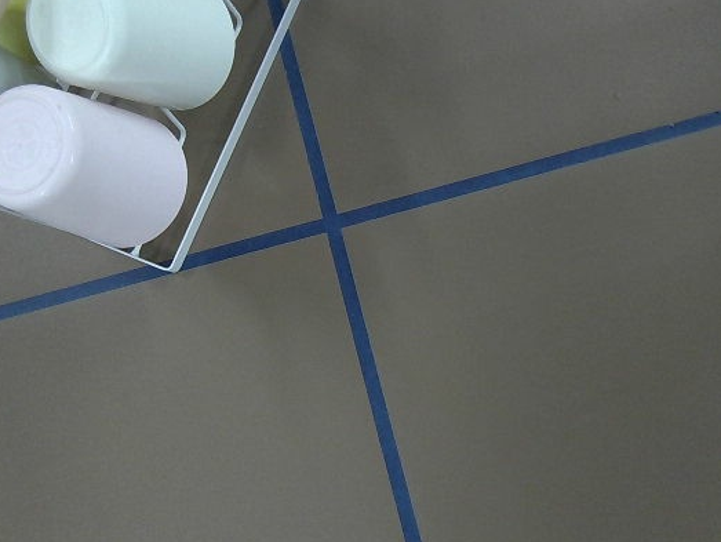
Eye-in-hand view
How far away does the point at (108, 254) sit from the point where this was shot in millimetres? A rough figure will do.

443 mm

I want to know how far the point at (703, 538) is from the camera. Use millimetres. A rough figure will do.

394 mm

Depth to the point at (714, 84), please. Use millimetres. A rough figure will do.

421 mm

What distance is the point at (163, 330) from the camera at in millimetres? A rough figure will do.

435 mm

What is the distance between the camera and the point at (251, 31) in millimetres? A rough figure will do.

449 mm

